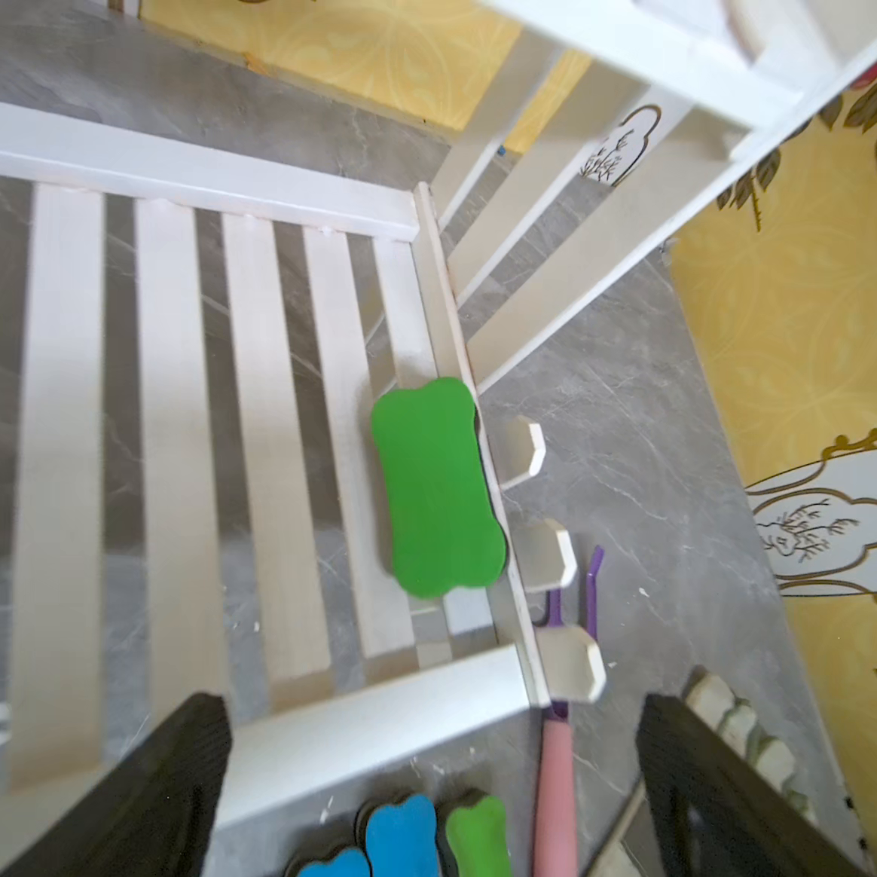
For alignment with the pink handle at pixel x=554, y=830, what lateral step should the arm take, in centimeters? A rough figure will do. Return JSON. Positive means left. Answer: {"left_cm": -8}
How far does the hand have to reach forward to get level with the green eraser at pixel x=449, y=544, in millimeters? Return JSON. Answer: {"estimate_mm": 76}
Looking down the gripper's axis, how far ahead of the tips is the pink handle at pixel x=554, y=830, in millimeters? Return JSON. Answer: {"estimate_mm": 104}
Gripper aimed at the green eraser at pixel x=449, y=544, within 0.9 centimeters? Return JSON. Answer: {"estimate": false}
